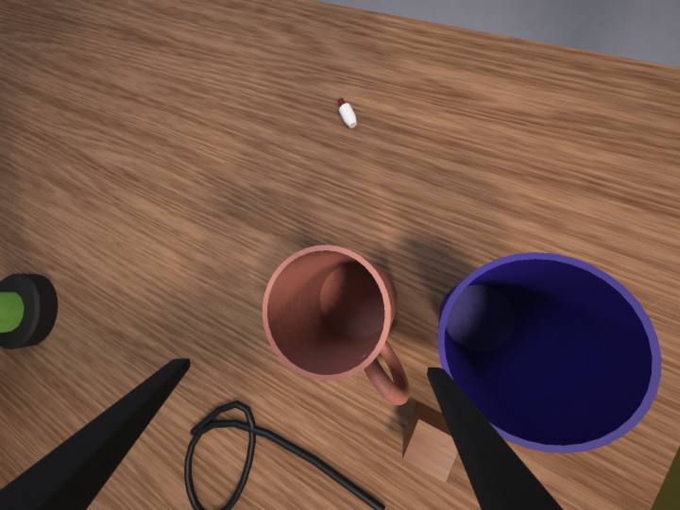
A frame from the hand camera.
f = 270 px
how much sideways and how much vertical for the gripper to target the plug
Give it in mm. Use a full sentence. Along its own axes, the gripper should go toward the plug by 20 mm right and 140 mm up.
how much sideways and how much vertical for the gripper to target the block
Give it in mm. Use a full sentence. Along its own axes, the gripper should go toward the block by 77 mm right and 102 mm down.
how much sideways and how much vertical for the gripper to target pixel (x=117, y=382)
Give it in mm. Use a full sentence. Along its own axes, the gripper should go toward pixel (x=117, y=382) by 233 mm left and 137 mm down.
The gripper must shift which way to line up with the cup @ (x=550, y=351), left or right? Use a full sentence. To center on the cup @ (x=550, y=351), the arm must translate right.
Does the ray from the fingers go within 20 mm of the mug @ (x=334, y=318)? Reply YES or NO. NO.
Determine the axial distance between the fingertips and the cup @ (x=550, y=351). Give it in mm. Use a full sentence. The gripper's remaining advance to be level with the cup @ (x=550, y=351) is 44 mm.
